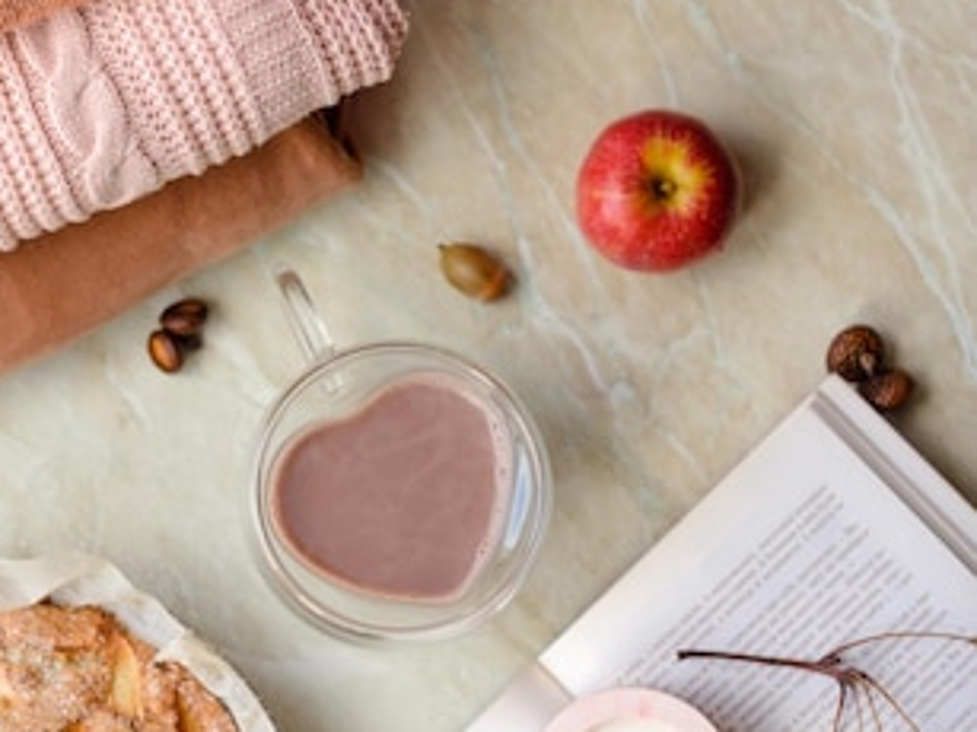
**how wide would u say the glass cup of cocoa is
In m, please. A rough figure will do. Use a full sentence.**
Side to side, the width of the glass cup of cocoa is about 0.11 metres.

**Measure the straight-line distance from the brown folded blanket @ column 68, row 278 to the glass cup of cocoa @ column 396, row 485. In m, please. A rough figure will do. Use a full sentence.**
Measured point to point, the brown folded blanket @ column 68, row 278 and the glass cup of cocoa @ column 396, row 485 are 0.14 metres apart.

